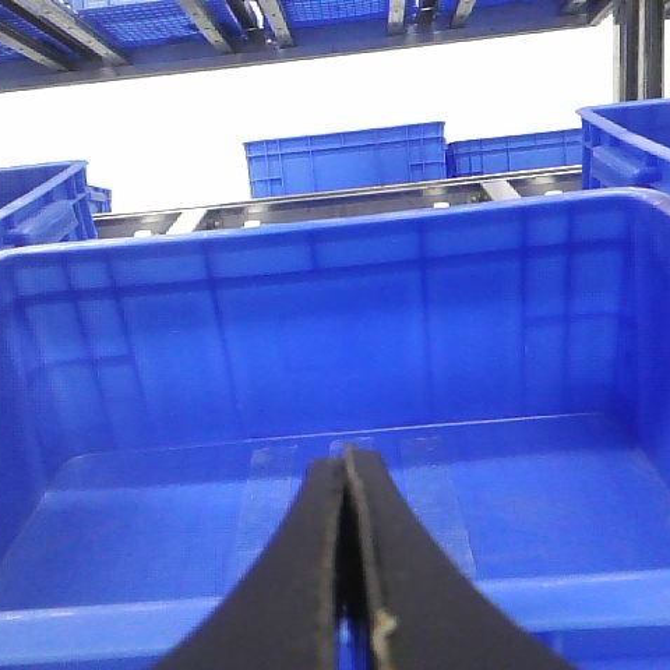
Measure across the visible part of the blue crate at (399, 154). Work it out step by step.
Physical span ~ 42.9 cm
Edges: (248, 170), (444, 149)
Span in the image = sqrt((444 - 248)**2 + (170 - 149)**2) = 197 px
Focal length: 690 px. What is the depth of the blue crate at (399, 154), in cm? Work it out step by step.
Depth = focal length * physical span / span in the image = 690 * 42.9 / 197 = 150.3 cm
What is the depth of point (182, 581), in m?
0.394
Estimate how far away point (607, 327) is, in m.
0.465
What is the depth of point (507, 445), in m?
0.471
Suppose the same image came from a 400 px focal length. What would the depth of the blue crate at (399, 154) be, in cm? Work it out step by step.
Depth = focal length * physical span / span in the image = 400 * 42.9 / 197 = 87.1 cm
